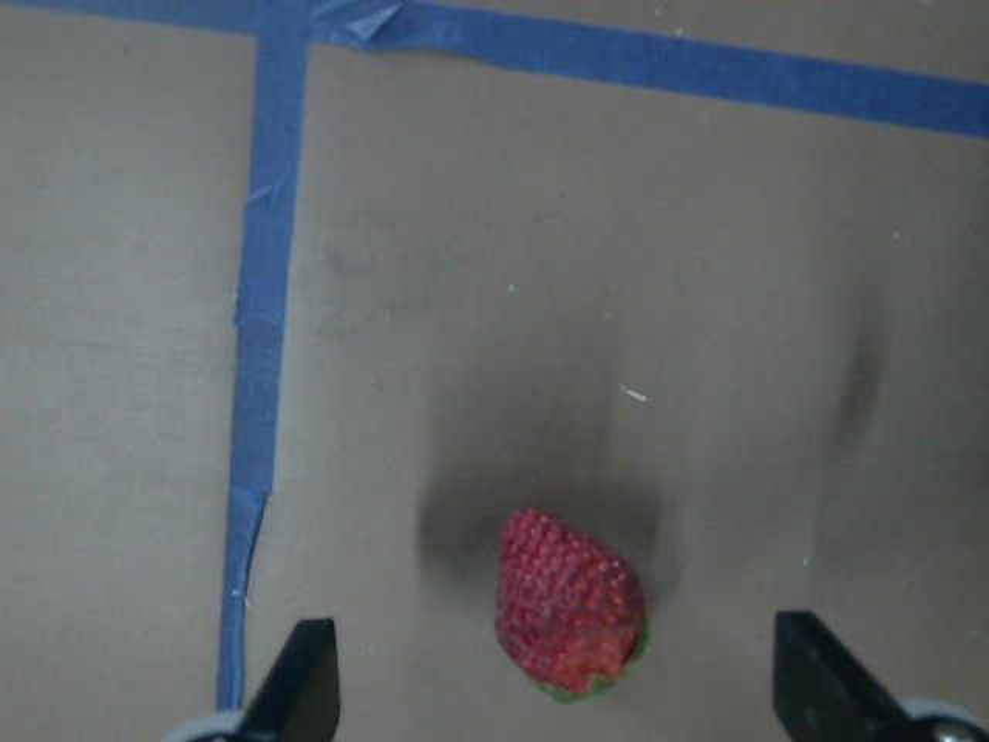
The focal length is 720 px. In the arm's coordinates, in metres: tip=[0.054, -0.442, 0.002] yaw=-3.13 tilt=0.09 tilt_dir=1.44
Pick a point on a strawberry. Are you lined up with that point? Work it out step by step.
Strawberry: pixel (572, 609)
Where the gripper would land: (551, 631)
Offset right in the picture ≈ 0.004 m
Offset up in the picture ≈ 0.014 m
Picture right, in the arm's axes = (cos(yaw), sin(yaw)) = (cos(-3.13), sin(-3.13)) = (-1.000, -0.012)
Picture up, in the arm's axes = (-sin(yaw), cos(yaw)) = (0.012, -1.000)
Move = offset right * picture right + offset up * picture up = 0.004 * (-1.000, -0.012) + 0.014 * (0.012, -1.000) = (-0.004, -0.014) m
New position = tip + move = (0.054, -0.442) + (-0.004, -0.014) = (0.050, -0.456) m
Length of the move = sqrt((-0.004)^2 + (-0.014)^2) = 0.015 m
Lined up (within 0.02 m)? 0.015 < 0.02, so yes
